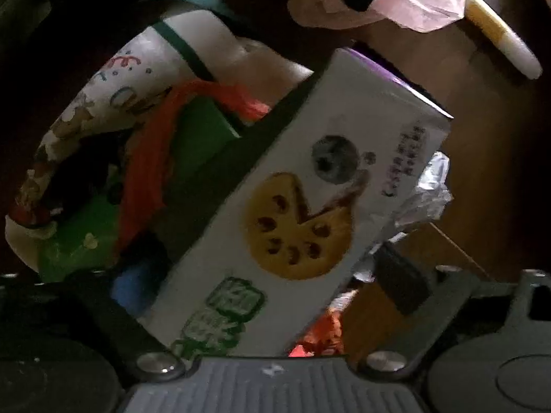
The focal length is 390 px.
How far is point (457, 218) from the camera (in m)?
0.240
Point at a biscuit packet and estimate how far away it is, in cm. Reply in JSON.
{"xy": [341, 167], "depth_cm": 13.3}
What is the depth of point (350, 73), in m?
0.139
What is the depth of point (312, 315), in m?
0.126
